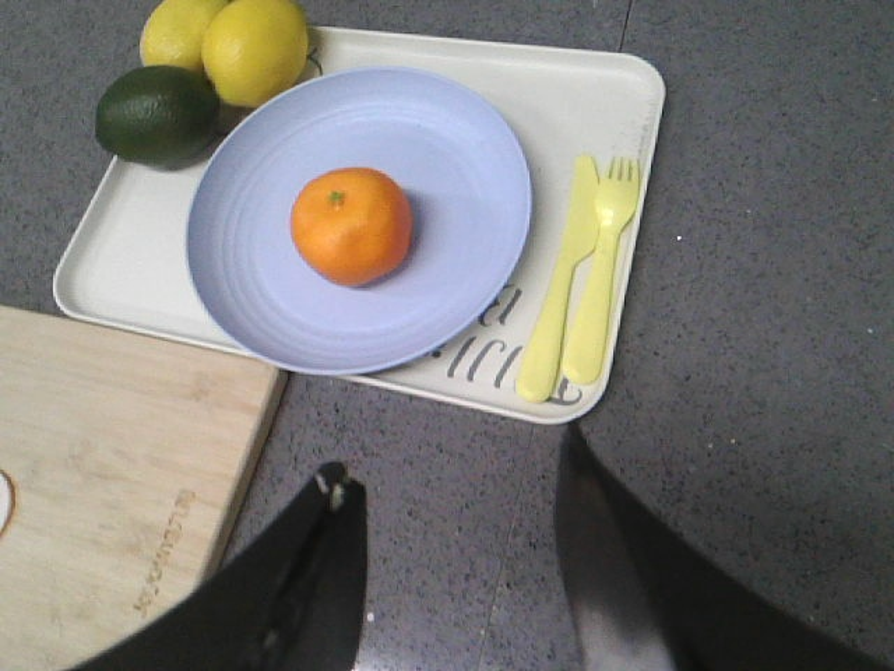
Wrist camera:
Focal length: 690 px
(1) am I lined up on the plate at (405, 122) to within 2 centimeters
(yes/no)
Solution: No
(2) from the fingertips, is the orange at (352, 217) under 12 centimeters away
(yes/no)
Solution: No
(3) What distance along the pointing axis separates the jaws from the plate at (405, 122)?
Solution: 0.41 meters
